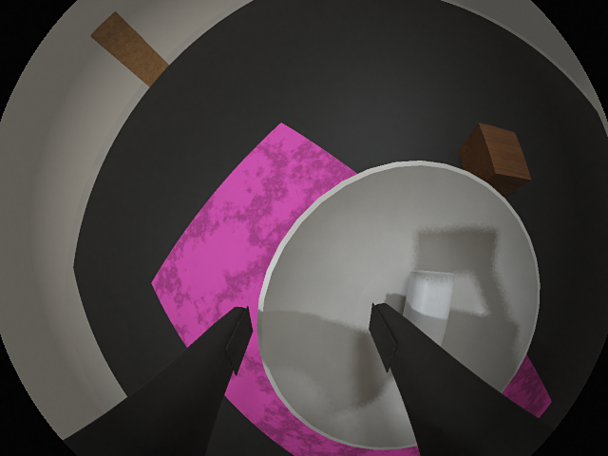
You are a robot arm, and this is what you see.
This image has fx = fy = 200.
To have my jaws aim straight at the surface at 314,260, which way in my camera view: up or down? Up.
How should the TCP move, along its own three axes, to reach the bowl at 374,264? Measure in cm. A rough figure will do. 4 centimetres to the right / 2 centimetres up / 3 centimetres forward.
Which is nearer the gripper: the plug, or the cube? The plug.
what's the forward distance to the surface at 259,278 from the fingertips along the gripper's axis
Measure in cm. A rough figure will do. About 5 centimetres.
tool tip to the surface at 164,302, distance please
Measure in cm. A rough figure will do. About 17 centimetres.
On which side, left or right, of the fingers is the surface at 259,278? Left.
